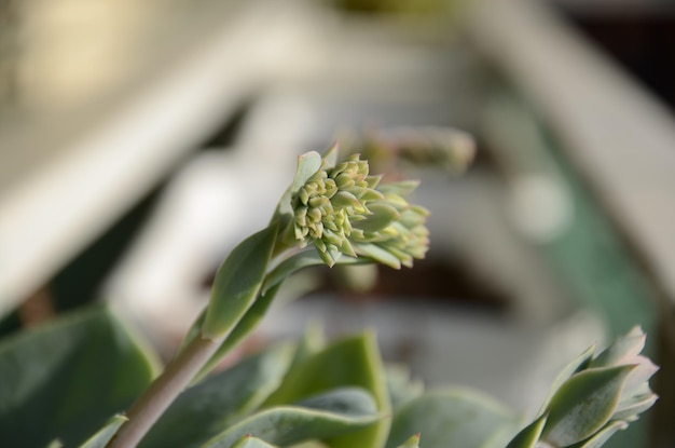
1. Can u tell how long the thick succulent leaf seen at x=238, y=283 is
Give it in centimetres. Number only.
3.2
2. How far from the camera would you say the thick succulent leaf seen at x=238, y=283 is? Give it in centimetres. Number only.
30.5
